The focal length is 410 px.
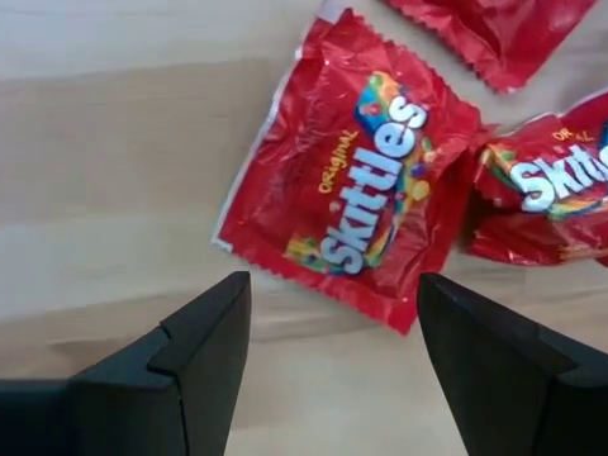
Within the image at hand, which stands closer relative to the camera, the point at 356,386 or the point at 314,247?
the point at 314,247

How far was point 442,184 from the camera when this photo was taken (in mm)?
123

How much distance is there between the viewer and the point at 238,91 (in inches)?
5.09

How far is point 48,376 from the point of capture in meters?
0.155

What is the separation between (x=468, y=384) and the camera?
0.081m

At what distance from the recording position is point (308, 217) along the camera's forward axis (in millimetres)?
130

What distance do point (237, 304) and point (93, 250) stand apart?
8.0 cm

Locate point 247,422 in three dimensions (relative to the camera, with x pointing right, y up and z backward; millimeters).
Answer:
(-22, -75, -160)

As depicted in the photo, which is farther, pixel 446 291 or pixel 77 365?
pixel 77 365

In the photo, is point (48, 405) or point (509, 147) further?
point (509, 147)

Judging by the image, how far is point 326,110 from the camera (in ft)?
0.392

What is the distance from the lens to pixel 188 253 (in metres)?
0.143

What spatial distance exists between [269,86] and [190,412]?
9.8cm

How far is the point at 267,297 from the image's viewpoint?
0.482 feet

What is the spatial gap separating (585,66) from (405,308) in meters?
0.095

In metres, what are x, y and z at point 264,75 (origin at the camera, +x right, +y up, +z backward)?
(-0.012, 0.047, -0.128)

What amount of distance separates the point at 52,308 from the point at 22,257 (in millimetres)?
21
